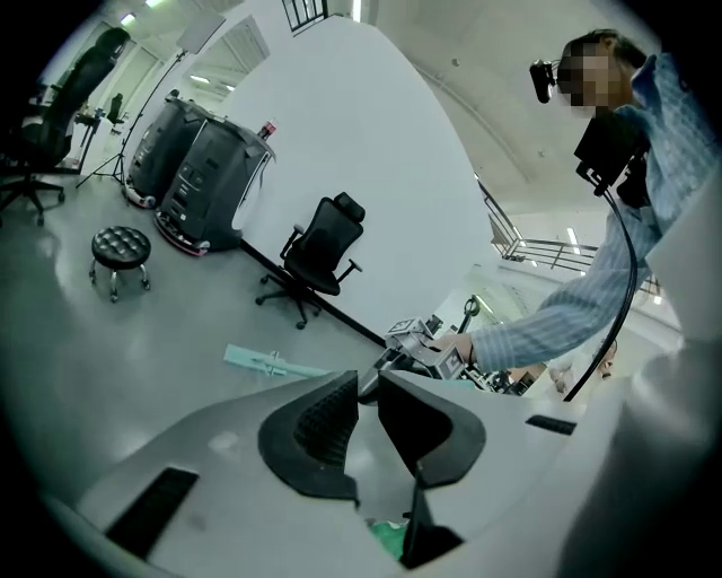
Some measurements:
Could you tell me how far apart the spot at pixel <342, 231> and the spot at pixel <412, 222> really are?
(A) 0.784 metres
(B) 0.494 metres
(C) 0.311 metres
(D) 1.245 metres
A
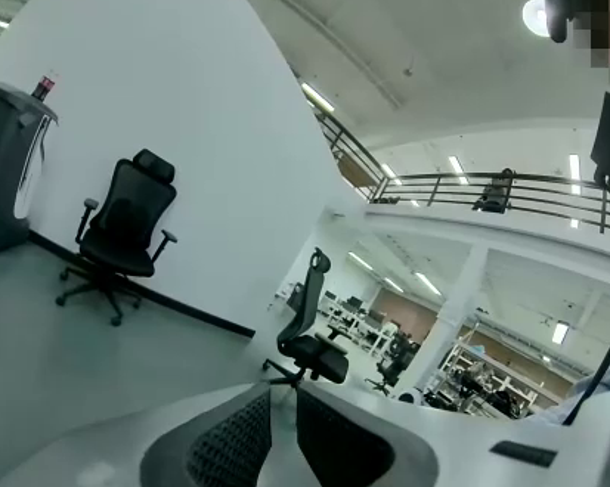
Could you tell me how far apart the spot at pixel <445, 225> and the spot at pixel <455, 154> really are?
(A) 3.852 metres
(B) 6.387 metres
A
